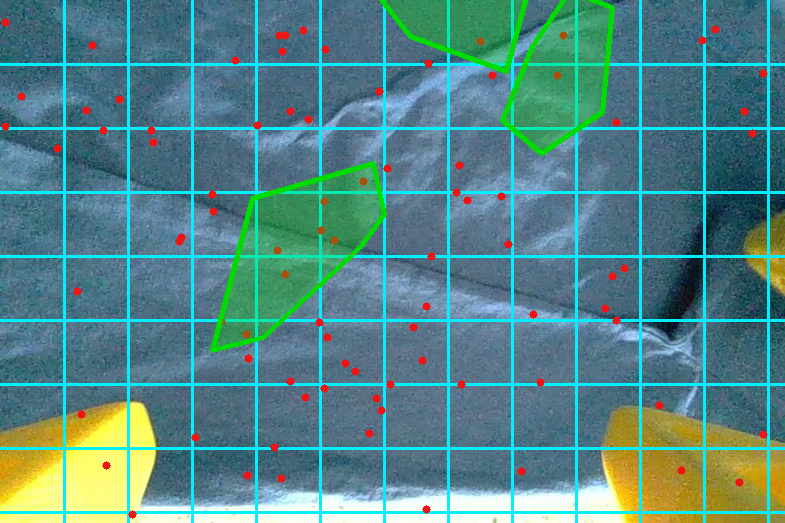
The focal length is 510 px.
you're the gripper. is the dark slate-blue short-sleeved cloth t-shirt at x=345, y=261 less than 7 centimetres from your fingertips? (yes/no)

No

